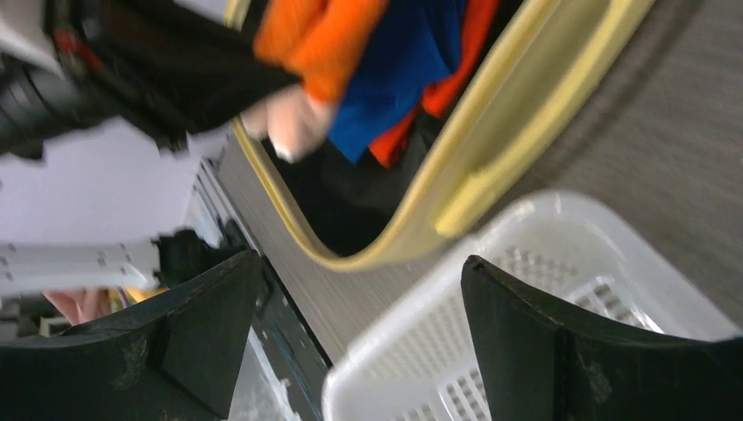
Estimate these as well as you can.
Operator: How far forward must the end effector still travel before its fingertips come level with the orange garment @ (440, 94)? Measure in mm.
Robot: roughly 194 mm
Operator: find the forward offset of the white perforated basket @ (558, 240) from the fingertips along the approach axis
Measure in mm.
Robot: roughly 39 mm
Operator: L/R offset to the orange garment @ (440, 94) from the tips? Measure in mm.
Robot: 64 mm to the right
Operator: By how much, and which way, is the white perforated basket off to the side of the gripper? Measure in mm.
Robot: 107 mm to the right
